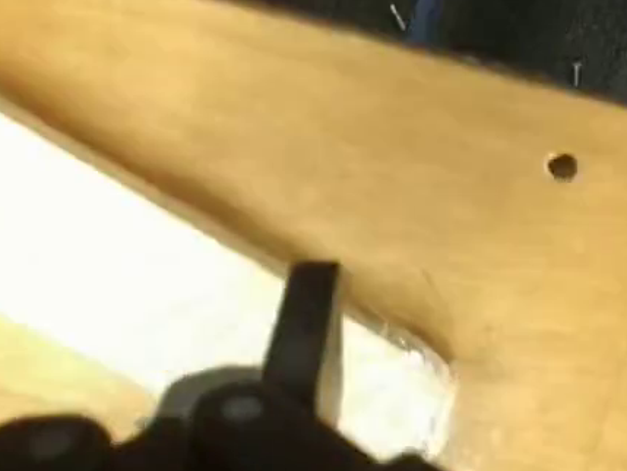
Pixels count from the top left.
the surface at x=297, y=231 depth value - 35.0cm
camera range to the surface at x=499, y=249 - 34.6cm
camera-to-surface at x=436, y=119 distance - 34.0cm
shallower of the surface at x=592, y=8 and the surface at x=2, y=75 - the surface at x=2, y=75
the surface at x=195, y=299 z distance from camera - 32.7cm
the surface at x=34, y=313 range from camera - 33.1cm
